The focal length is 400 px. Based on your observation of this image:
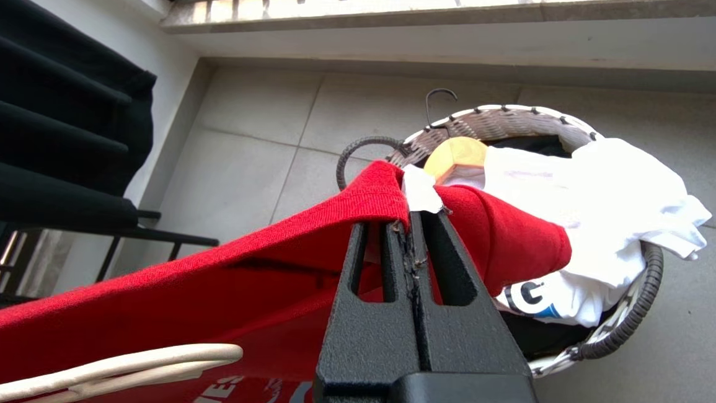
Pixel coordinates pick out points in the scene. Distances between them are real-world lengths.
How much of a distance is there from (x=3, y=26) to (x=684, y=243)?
3.085 feet

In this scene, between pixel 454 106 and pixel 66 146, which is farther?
pixel 454 106

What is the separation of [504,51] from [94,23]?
1199 millimetres

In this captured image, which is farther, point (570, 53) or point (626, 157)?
point (570, 53)

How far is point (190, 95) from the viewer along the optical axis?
1.544m

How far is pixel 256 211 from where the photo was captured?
50.77 inches

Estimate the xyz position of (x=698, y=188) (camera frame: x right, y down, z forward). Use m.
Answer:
(0.611, -0.024, 0.704)

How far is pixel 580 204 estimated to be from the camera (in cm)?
45.5

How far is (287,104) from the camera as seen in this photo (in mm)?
1332

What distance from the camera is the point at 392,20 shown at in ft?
2.716

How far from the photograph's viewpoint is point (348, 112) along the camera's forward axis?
117.7 centimetres

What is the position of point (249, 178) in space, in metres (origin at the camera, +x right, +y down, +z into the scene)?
(-0.360, -0.077, 1.342)

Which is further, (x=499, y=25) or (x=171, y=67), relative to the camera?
(x=171, y=67)

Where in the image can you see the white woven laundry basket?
(622, 324)

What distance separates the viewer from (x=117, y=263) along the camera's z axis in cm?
156.6

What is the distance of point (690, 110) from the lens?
73.7 centimetres

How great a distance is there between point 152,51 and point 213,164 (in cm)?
43.4

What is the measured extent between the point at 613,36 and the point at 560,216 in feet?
1.311
